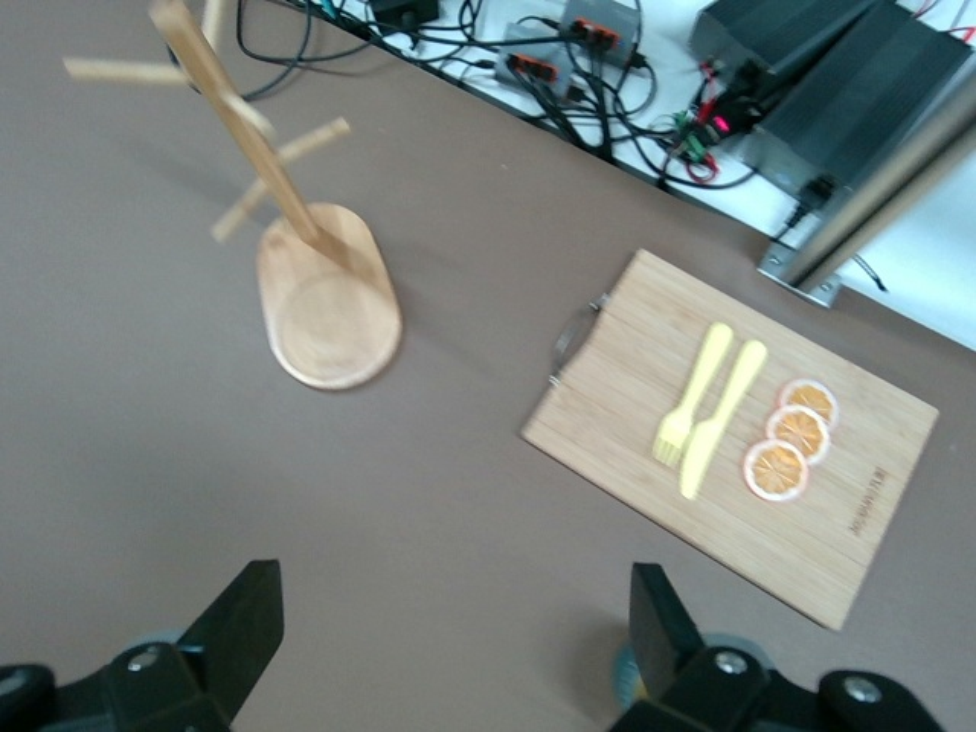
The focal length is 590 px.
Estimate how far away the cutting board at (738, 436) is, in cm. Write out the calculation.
Real size ~ 32.6 cm
Opposite edges: (581, 347), (888, 522)
Size in pixels = sqrt((888 - 581)**2 + (522 - 347)**2) = 353 px
Distance from the camera = focal length * real size / size in pixels = 590 * 32.6 / 353 = 54.5 cm
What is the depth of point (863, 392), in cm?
57.5
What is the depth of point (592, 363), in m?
0.591
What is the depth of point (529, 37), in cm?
71.9
